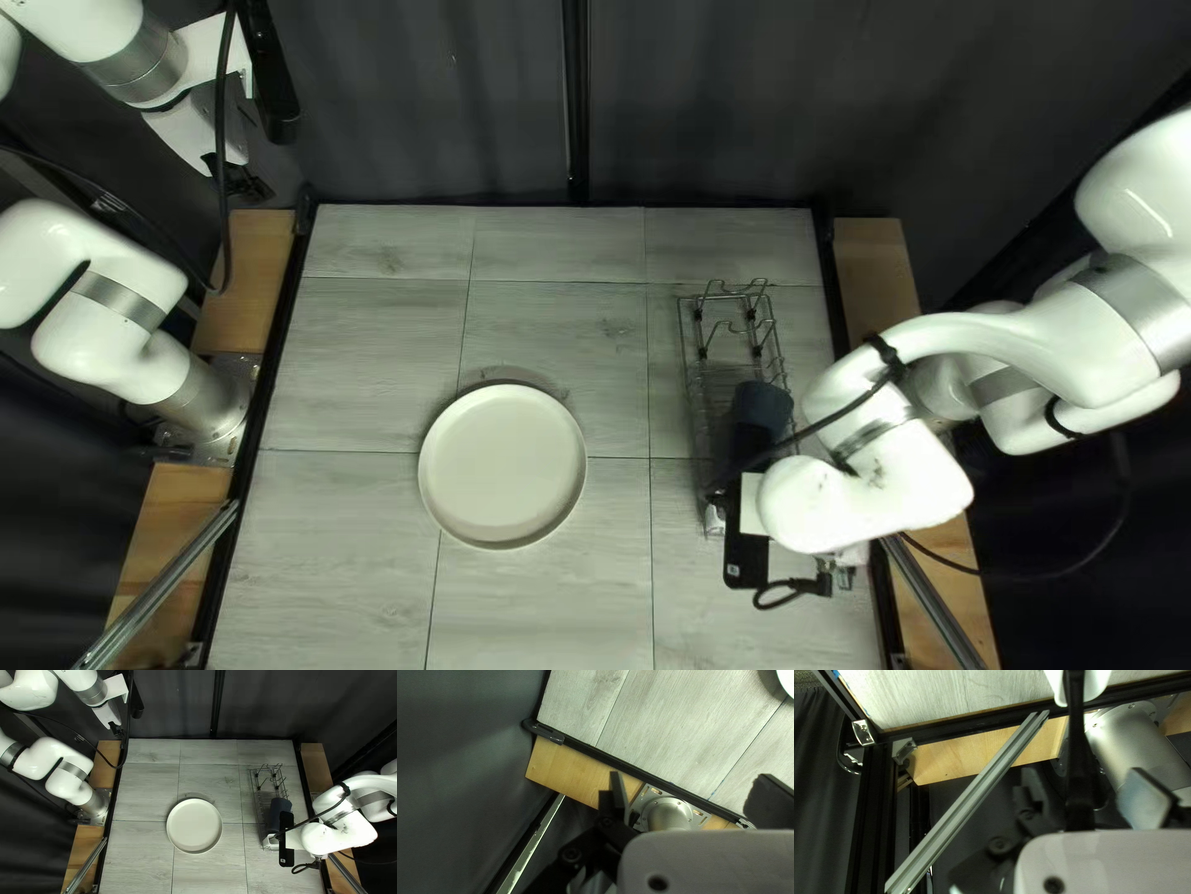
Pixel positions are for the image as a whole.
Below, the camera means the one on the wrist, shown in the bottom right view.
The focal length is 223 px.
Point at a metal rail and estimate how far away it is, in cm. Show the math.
Pixel: (972, 794)
Endpoints: (960, 795), (976, 809)
Size in the image = √((976 - 960)² + (809 - 795)²) = 21 px
Physical size ≈ 2.6 cm
Depth = focal length × physical size / size in the image = 223 × 2.6 / 21 = 27.6 cm
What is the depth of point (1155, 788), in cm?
13.5
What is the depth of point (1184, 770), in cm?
29.1
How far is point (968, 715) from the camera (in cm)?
32.1
